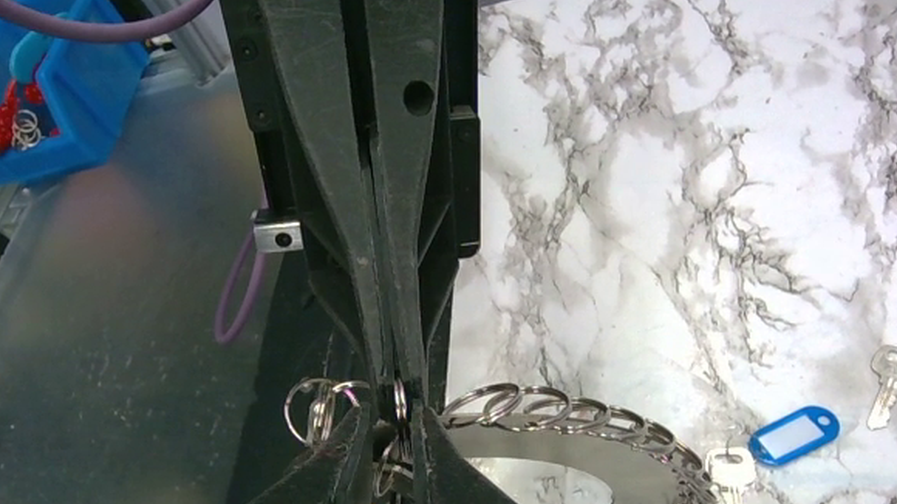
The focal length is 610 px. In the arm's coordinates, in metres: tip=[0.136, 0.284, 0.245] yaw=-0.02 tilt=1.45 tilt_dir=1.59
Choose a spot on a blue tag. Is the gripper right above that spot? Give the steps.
Blue tag: at (809, 427)
Where the gripper would land: (392, 419)
Error right in the picture ~ 0.164 m
Error up in the picture ~ 0.072 m
Picture right, in the arm's axes = (cos(yaw), sin(yaw)) = (cos(-0.02), sin(-0.02)) = (1.000, -0.020)
Picture up, in the arm's axes = (-sin(yaw), cos(yaw)) = (0.020, 1.000)
Move = error right * picture right + error up * picture up = 0.164 * (1.000, -0.020) + 0.072 * (0.020, 1.000) = (0.165, 0.069) m
New position = tip + move = (0.136, 0.284) + (0.165, 0.069) = (0.301, 0.353) m
Distance to move = sqrt(0.165**2 + 0.069**2) = 0.179 m
Lined up (within 0.02 m)? 0.179 >= 0.02, so no
